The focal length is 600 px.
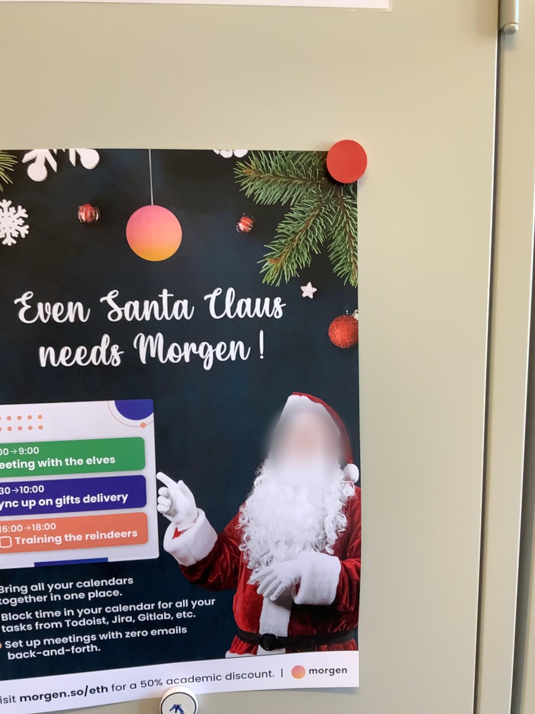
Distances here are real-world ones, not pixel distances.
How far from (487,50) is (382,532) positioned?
0.38 meters

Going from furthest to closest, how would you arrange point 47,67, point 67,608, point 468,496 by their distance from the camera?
1. point 468,496
2. point 67,608
3. point 47,67

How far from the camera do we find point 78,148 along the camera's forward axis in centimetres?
42

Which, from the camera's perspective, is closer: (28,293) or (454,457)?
(28,293)

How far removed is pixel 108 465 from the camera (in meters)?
0.44

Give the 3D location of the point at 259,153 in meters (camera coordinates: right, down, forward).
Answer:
(-0.01, -0.14, 0.43)

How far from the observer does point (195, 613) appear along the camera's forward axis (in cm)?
46

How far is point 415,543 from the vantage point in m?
0.49

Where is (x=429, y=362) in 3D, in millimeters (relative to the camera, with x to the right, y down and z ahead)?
(126, 10, 465)

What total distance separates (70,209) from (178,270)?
0.09m

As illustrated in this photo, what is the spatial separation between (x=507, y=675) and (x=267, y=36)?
21.5 inches

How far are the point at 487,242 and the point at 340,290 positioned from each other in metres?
0.12

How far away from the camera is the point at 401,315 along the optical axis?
0.46m

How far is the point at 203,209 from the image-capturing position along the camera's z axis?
43cm

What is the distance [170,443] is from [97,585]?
123mm

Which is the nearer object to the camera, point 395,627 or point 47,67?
point 47,67

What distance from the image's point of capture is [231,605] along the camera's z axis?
18.4 inches

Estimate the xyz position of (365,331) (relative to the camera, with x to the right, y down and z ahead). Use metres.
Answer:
(0.08, -0.01, 0.46)

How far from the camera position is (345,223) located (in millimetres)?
441

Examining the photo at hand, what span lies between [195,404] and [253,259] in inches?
4.5

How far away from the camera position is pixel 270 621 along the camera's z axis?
48 centimetres

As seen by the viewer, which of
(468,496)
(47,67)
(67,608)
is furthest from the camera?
(468,496)

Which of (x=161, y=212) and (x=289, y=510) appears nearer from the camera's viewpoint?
(x=161, y=212)
